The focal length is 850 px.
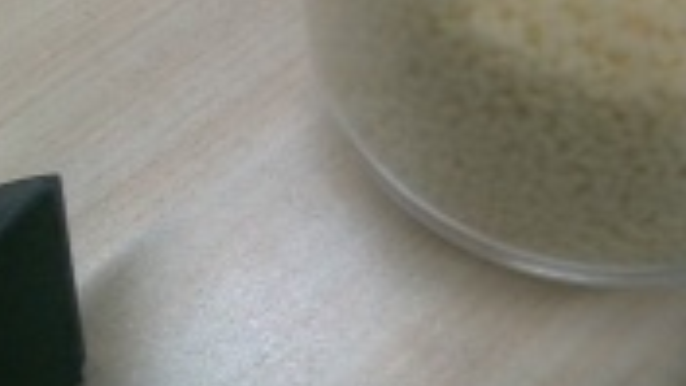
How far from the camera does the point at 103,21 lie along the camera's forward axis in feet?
0.49

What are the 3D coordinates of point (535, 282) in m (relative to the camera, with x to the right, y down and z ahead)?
(0.025, 0.011, 0.107)

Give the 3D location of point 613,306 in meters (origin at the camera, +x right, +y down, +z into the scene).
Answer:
(0.034, 0.014, 0.103)

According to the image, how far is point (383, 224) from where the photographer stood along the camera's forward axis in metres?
0.12

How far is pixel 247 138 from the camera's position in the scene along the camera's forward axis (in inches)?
5.07

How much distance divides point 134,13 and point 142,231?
41mm

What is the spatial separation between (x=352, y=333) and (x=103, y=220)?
0.04 m

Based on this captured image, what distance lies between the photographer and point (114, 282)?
11.8cm

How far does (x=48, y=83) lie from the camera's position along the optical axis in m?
0.15

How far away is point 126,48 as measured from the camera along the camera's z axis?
0.15 metres

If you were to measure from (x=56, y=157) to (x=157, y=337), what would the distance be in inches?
1.74

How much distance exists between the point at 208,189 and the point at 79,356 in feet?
0.13

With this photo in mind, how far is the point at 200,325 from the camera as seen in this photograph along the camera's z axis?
12.4 centimetres

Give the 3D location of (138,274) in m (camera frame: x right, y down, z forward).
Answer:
(-0.029, 0.011, 0.122)

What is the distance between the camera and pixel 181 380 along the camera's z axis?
11.1cm

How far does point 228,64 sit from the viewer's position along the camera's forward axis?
145mm
